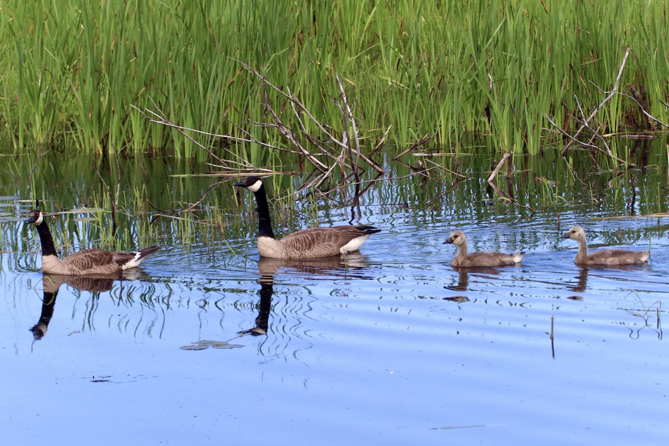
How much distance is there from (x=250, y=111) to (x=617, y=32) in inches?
268

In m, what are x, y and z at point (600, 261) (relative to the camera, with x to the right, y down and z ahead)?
(2.72, 0.40, 18.42)

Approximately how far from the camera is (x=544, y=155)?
32.5m

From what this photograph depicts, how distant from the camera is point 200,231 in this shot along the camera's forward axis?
74.9ft

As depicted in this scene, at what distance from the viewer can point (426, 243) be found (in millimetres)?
21109

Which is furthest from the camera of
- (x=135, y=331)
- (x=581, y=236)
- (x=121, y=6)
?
(x=121, y=6)

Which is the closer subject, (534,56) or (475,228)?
(475,228)

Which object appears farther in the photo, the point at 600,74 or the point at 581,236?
the point at 600,74

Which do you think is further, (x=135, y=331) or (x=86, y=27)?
(x=86, y=27)

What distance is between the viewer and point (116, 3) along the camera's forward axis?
29.5 meters

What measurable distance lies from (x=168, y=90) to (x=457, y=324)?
56.1 feet

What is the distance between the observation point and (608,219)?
73.8 feet

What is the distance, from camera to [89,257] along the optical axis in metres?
19.2

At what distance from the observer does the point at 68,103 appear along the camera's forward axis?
34.5 metres

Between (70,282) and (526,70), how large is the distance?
39.2 feet

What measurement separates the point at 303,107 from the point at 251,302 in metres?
9.66

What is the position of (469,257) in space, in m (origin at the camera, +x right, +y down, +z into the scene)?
(1.42, 0.37, 18.97)

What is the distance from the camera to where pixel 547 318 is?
14406 millimetres

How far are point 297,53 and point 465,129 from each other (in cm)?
377

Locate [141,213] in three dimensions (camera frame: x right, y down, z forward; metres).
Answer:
(-2.66, -0.13, 24.83)

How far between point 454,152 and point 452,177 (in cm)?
442

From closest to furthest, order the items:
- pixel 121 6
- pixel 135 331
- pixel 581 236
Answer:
pixel 135 331, pixel 581 236, pixel 121 6

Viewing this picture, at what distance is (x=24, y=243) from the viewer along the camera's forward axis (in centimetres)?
2198
